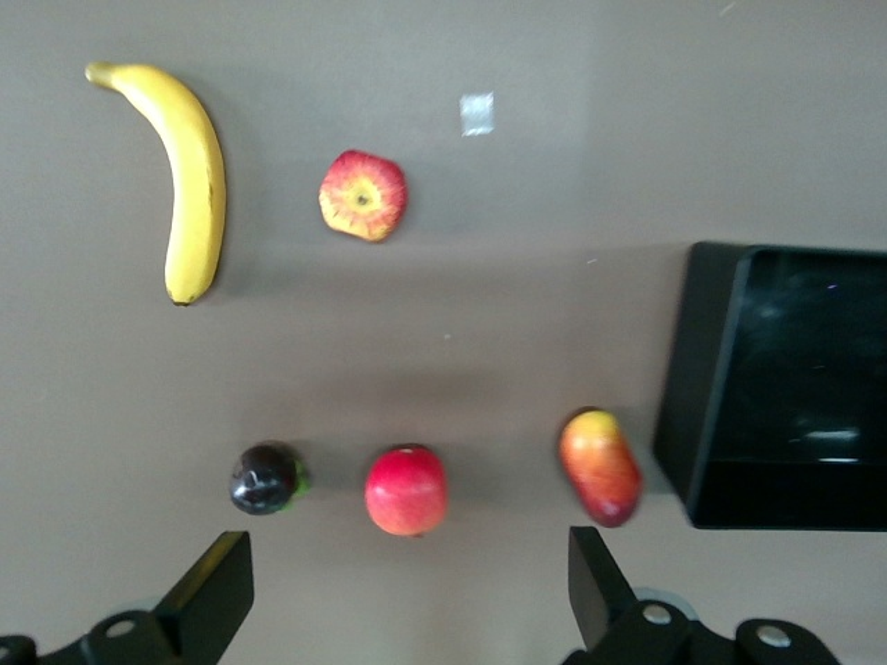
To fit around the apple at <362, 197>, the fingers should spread six centimetres.
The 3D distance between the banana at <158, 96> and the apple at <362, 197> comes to seventeen centimetres.
